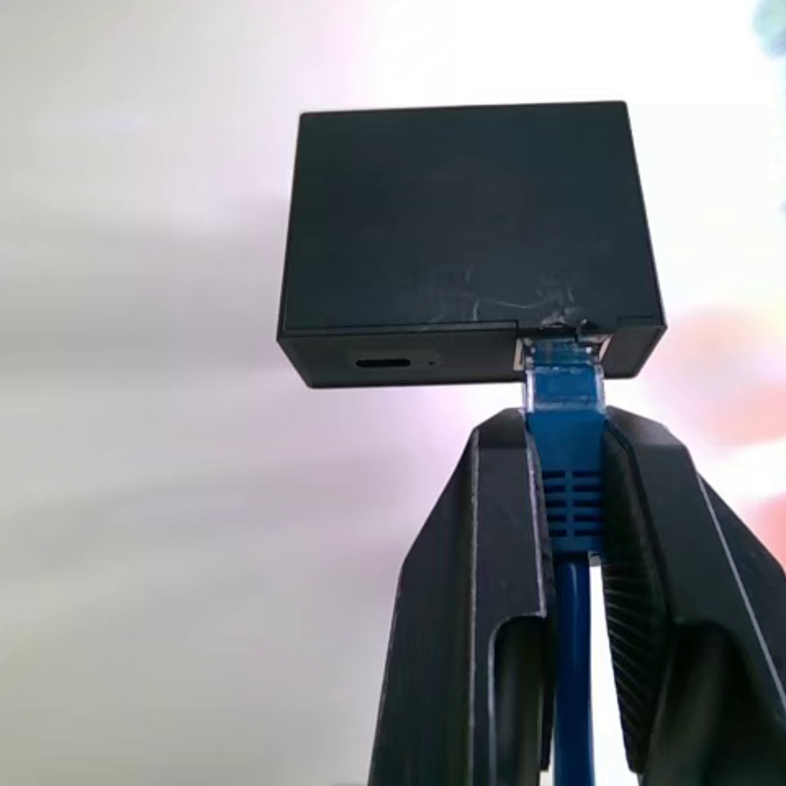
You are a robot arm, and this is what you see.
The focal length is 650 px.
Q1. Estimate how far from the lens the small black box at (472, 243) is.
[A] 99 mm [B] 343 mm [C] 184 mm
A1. A

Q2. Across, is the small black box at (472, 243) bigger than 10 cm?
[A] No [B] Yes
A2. A

